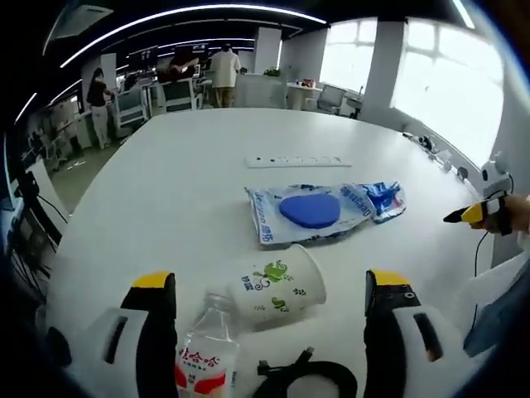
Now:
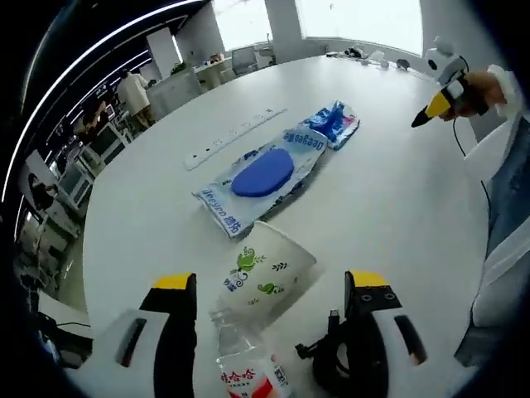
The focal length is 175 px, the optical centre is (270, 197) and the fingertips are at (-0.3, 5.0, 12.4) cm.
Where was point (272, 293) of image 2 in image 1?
[278, 310]
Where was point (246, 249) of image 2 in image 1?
[279, 263]
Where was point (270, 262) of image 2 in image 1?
[295, 284]
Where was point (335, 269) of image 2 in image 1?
[330, 318]
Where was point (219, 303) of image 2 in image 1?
[226, 290]
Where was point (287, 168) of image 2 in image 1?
[333, 216]
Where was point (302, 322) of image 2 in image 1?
[280, 345]
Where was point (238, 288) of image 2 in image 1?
[255, 291]
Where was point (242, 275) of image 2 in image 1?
[264, 282]
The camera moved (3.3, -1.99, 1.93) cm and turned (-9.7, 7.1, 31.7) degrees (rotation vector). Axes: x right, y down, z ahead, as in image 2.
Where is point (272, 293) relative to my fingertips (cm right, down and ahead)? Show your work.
Same point in image 1: (278, 310)
Lens distortion: noticeable, but triangulation still works here
With the camera's turn undone = (278, 310) rotated by (9.7, -7.1, -31.7) degrees = (303, 259)
Disparity in y = 259 - 293 = -34 px
Pixels from centre = 259 - 197 = 62 px
Depth = (focal length * move down - pixels from centre * move ahead) / disparity = (175 * (-1.99) - 62 * 1.93) / (-34) = (-348.25 - 119.66) / (-34) = -467.91 / (-34) = 13.8 cm
Right of the camera ~ 0.2 cm
Down from the camera ~ 8.5 cm
Offset = (right, down, depth) - fingertips = (0.2, 8.5, 13.8) - (-0.3, 5.0, 12.4) = (0.5, 3.5, 1.4) cm
Between the fingers? no
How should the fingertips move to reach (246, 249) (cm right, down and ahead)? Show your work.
Same point in image 1: (279, 263)
Lens distortion: too large to triangulate
Depth ~ 14.7 cm
Right of the camera ~ -2.1 cm
Down from the camera ~ 4.6 cm
Offset = (right, down, depth) - fingertips = (-2.1, 4.6, 14.7) - (-0.3, 5.0, 12.4) = (-1.8, -0.4, 2.3) cm
Between the fingers? no
